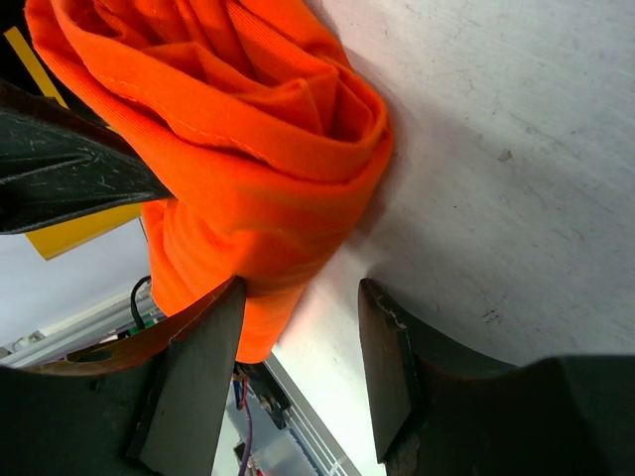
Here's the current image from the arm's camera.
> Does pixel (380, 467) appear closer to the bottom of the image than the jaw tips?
Yes.
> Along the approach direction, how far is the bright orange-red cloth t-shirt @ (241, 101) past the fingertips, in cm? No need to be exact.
1 cm forward.
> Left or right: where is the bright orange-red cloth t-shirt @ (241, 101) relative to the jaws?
Left!
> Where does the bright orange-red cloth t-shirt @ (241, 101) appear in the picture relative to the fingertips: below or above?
Above.
